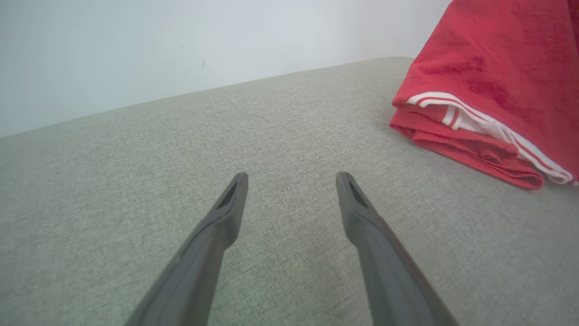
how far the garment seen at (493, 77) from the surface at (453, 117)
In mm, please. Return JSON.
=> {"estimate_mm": 43}
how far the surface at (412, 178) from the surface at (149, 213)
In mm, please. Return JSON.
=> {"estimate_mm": 195}
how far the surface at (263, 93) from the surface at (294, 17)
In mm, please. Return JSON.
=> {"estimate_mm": 344}
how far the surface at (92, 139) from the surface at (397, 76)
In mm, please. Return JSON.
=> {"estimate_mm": 404}
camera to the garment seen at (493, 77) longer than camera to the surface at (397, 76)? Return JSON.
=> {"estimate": false}
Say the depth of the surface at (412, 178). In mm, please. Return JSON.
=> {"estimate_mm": 174}
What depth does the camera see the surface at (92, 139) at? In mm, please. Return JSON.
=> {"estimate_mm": 208}
